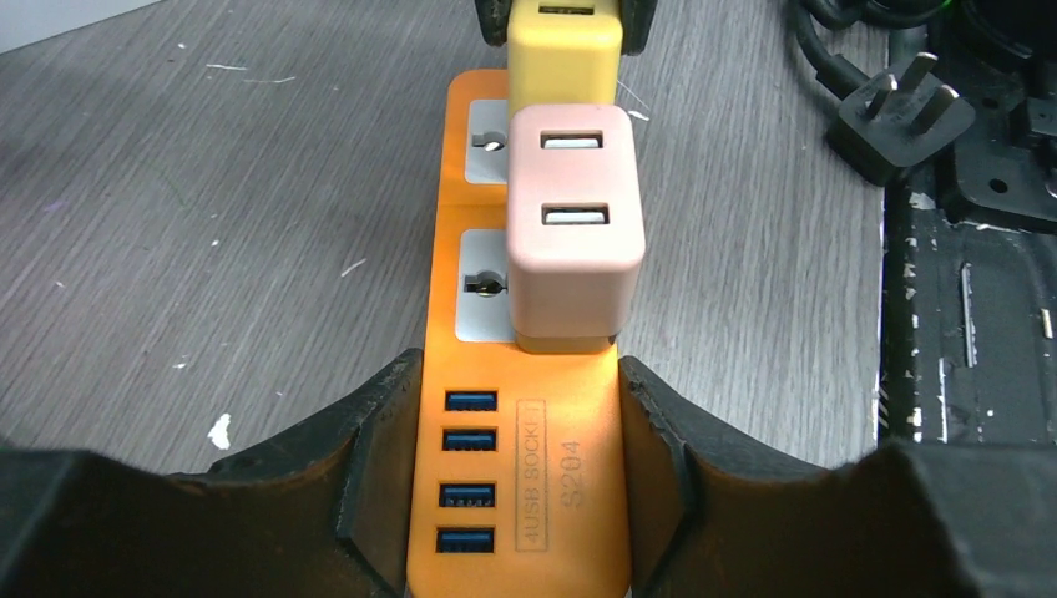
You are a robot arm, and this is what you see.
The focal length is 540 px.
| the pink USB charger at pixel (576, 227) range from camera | 97 mm |
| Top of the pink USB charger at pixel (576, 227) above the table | 81 mm |
